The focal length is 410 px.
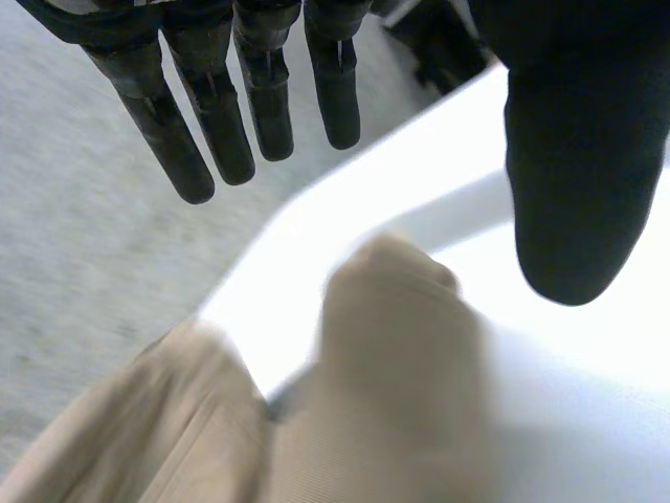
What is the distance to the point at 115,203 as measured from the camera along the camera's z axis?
69.1 cm

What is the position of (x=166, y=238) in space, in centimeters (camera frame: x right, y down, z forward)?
(-30.1, -3.0, 73.1)

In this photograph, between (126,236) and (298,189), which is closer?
(126,236)

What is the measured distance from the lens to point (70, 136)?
2.216ft

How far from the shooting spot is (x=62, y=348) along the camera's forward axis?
583 mm

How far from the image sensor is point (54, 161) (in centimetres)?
64.9

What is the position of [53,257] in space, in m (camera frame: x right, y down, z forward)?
(-0.423, 0.003, 0.610)

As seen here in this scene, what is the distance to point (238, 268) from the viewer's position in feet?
2.618

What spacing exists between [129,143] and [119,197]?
111 millimetres

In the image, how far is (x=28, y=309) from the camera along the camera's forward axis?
57.2cm

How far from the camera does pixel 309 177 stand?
1005 millimetres

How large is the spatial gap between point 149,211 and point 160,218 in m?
0.023

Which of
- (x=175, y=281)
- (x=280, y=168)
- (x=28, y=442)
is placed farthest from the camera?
(x=280, y=168)

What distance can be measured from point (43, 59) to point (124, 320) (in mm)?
460

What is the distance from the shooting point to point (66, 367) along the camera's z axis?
0.581 meters

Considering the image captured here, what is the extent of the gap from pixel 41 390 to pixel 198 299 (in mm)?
260

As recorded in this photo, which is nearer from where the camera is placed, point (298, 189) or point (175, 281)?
point (175, 281)
